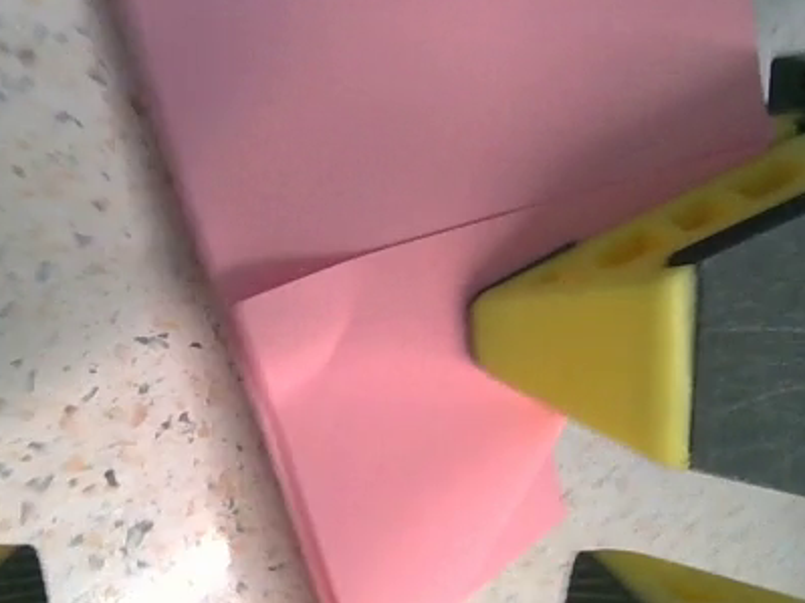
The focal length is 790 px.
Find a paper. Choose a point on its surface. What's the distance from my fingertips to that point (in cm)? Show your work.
Where the fingertips would meet: pixel (302, 587), depth ≈ 9.3 cm
Paper: pixel (416, 59), depth ≈ 13.8 cm
Ahead = object depth − fingertip depth = 13.8 − 9.3 = 4.5 cm
Right of the fingertips ≈ 2.1 cm
Down from the fingertips ≈ -7.6 cm
Total distance = √(ahead² + right² + down²) = √(4.5² + 2.1² + (-7.6)²) = 9.1 cm
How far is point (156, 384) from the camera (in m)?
0.148
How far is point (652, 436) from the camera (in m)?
0.124
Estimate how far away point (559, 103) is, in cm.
14.1
